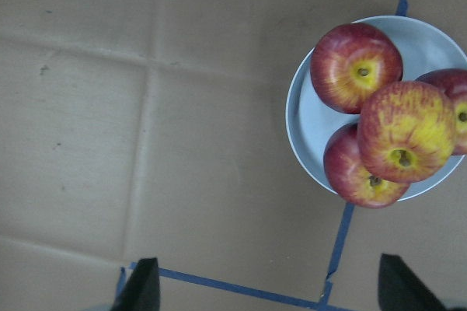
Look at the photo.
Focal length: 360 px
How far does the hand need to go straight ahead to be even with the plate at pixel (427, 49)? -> 194 mm
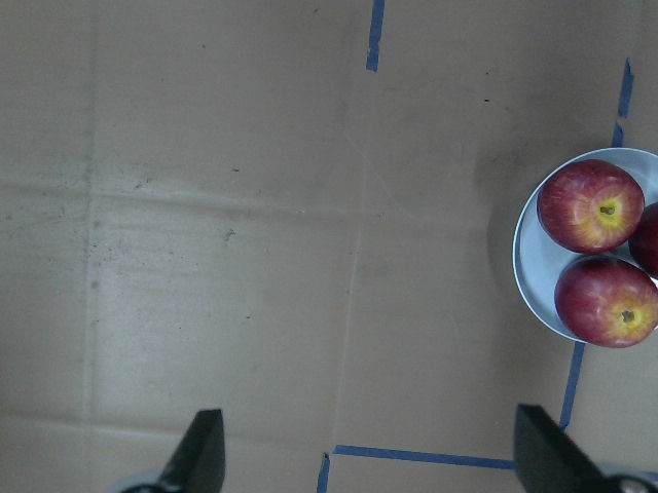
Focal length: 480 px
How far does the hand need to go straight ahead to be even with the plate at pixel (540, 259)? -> 298 mm
